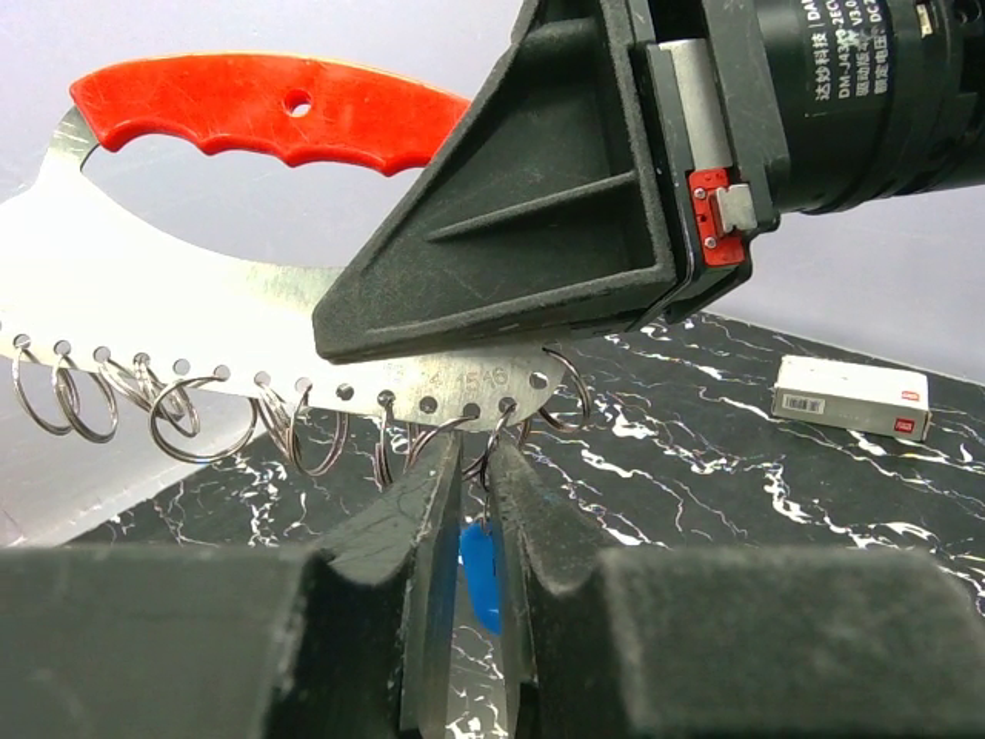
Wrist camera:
The small white box is approximately 6 cm in width.
In camera coordinates, the small white box has a depth of 49 cm.
